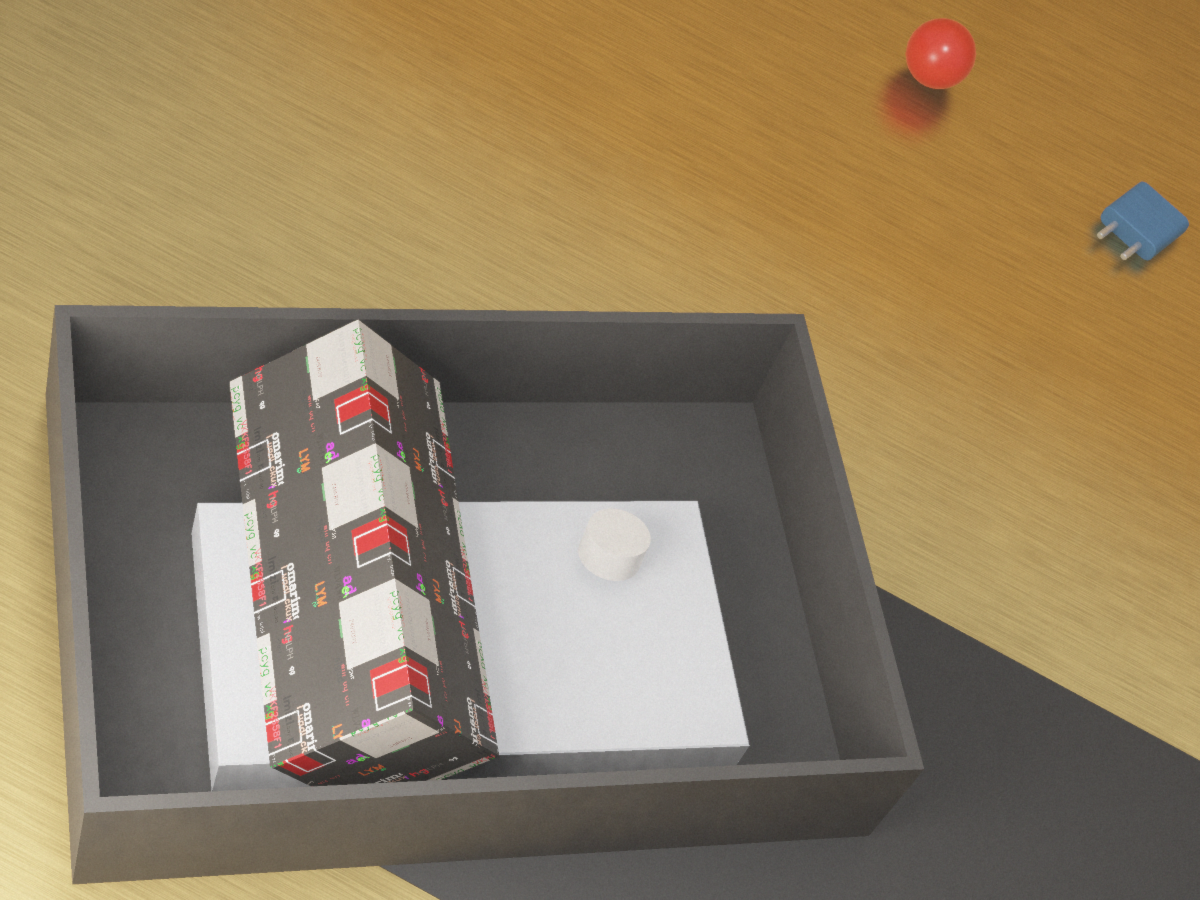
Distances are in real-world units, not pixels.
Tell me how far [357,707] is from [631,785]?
5.03 inches

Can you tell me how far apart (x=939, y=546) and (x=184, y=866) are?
44.5cm

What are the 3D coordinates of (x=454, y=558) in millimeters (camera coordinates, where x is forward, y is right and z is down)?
(1086, -68, 51)

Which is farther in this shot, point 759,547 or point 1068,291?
point 1068,291

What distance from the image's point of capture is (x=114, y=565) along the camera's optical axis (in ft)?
3.64

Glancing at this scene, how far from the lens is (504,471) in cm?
119.5

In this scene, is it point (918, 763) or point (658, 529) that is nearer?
point (918, 763)

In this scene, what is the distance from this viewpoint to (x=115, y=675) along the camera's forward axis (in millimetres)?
1077

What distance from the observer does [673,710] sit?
1107mm

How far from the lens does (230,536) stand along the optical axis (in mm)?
1099

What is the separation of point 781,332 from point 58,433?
37.3 cm

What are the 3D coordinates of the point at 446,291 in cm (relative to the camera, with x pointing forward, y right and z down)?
(125.5, -8.3, -8.6)

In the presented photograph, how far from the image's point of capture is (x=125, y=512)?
112.6 centimetres

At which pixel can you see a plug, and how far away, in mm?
(1143, 221), 1399 mm

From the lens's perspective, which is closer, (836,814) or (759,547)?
(836,814)

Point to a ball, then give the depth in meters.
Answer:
[940,53], 1.405 meters

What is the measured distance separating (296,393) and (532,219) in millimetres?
250

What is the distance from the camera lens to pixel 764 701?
115.8cm

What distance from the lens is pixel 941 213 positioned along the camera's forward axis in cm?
138.1
